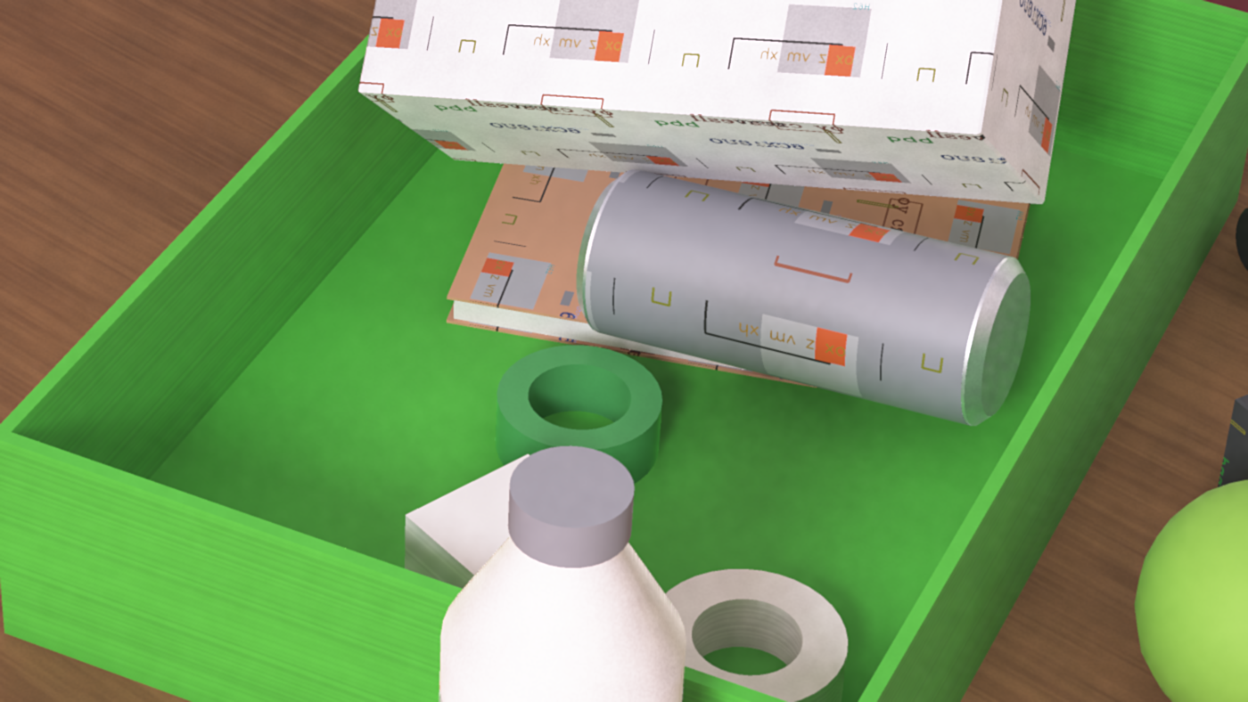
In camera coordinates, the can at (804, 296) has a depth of 110 cm.
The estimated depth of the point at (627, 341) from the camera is 117 cm.
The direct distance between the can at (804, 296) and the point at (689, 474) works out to 7 cm.
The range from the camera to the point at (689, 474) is 112 cm.
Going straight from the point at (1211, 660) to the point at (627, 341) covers 24 cm.
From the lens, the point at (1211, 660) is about 101 cm away.
